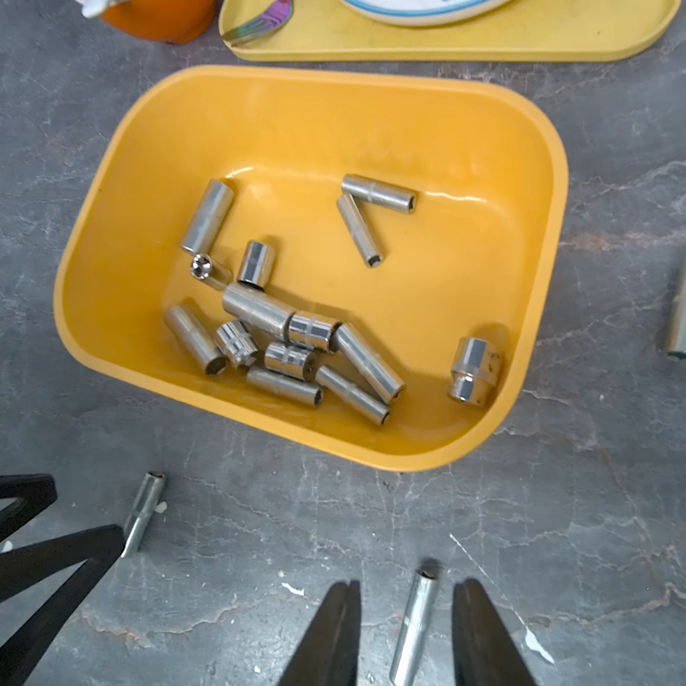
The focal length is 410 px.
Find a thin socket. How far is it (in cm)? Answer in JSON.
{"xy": [214, 205], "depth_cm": 27.0}
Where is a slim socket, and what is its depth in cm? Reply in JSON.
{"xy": [369, 363], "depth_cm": 22.1}
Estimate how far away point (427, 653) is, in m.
0.201
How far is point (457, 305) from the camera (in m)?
0.231
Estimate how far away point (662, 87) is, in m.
0.234
